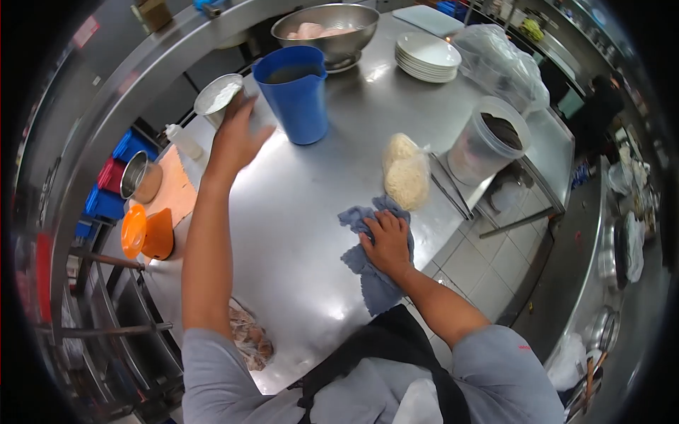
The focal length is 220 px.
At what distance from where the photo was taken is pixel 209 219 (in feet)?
0.889

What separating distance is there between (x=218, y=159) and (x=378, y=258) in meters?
0.383

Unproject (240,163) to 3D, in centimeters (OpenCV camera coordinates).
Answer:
(-15.7, -8.0, 29.5)

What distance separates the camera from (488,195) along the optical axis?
121.9 cm

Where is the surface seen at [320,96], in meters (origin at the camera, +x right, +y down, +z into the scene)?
(-0.059, -0.295, 0.474)

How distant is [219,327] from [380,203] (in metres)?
0.459

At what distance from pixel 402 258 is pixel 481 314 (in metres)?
0.230

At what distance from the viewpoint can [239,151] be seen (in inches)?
11.11

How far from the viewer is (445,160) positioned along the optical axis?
58.1cm

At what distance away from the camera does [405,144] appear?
0.513m

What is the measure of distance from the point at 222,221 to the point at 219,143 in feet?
0.393

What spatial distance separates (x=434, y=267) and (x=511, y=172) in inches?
32.31

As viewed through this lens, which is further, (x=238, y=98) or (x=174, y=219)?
(x=174, y=219)

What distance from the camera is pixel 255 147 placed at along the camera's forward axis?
303 mm

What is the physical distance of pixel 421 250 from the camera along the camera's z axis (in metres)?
0.532

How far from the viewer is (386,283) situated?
1.613 ft

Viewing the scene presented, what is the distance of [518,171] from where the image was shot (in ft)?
3.411

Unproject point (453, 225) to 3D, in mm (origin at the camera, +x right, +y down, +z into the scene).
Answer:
(296, 23, 543)

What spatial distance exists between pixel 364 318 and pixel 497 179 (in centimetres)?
125.4
